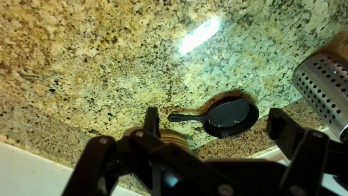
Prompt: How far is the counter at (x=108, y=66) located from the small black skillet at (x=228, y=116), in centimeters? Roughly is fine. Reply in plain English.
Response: The Euclidean distance from the counter at (x=108, y=66) to the small black skillet at (x=228, y=116) measures 36 cm.

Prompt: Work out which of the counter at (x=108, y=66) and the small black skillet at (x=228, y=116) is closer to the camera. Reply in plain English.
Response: The counter at (x=108, y=66) and the small black skillet at (x=228, y=116) differ in depth, and the closer of them is the counter.

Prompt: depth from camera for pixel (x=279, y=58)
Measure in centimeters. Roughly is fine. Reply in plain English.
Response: Along the camera's viewing axis, pixel (x=279, y=58) is 47 cm out.

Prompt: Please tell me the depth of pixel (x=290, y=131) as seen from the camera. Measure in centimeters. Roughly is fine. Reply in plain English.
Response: Measured from the camera, pixel (x=290, y=131) is 13 cm away.

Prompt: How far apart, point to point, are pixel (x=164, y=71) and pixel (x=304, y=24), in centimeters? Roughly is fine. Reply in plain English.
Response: The 3D distance between pixel (x=164, y=71) and pixel (x=304, y=24) comes to 31 cm.

